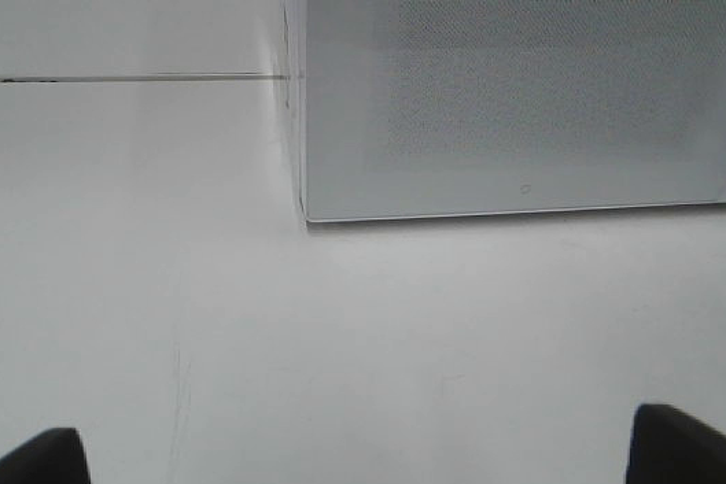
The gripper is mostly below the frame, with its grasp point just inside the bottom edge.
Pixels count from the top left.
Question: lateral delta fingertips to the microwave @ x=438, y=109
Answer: 5.7 centimeters to the right

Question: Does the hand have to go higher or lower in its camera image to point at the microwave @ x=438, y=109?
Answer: Up

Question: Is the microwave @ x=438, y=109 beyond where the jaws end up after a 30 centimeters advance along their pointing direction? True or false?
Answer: True

